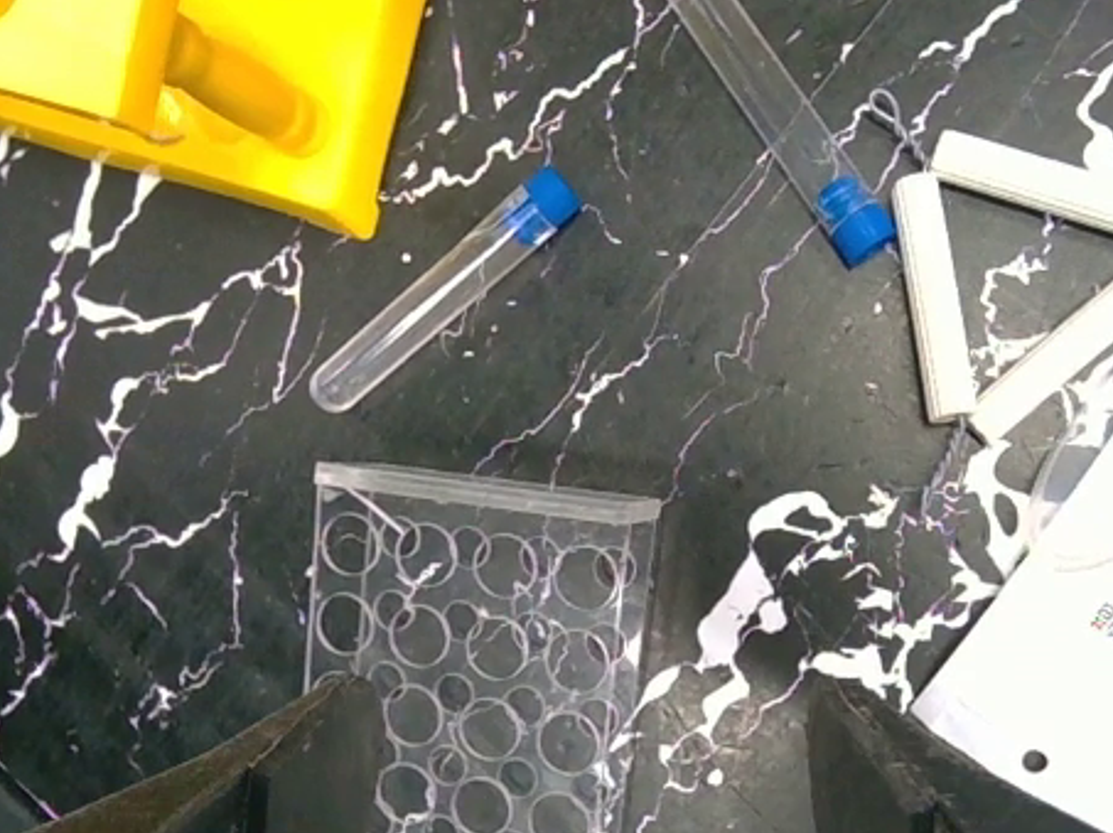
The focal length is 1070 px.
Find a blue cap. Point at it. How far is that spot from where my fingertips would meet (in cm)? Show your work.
Where the fingertips would meet: at (586, 700), depth ≈ 14.9 cm
Blue cap: at (853, 217), depth ≈ 23.6 cm
Forward = object depth − fingertip depth = 23.6 − 14.9 = 8.7 cm
Right of the fingertips ≈ 5.5 cm
Down from the fingertips ≈ -9.7 cm
Straight-line distance = √(forward² + right² + down²) = √(8.7² + 5.5² + (-9.7)²) = 14.1 cm
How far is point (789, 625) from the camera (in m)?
0.260
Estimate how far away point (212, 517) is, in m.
0.292
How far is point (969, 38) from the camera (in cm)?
23.8
